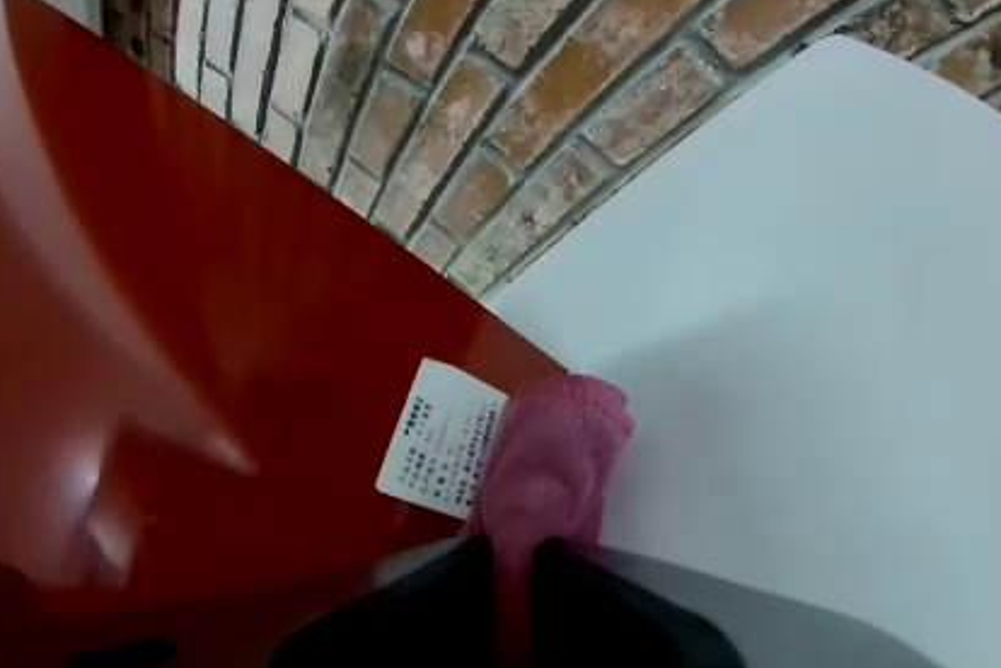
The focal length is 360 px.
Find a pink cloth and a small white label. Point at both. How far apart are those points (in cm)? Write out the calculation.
Pink cloth: at (547, 446), depth ≈ 10.6 cm
Small white label: at (436, 441), depth ≈ 12.1 cm
Offset in the image plane ≈ 3.7 cm
Depth offset = 12.1 - 10.6 = 1.5 cm
Straight-line distance = √(offset in the image plane² + depth offset²) = √(3.7² + 1.5²) = 4.0 cm
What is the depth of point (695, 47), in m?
0.202
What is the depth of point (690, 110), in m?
0.239
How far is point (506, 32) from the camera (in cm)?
23.0
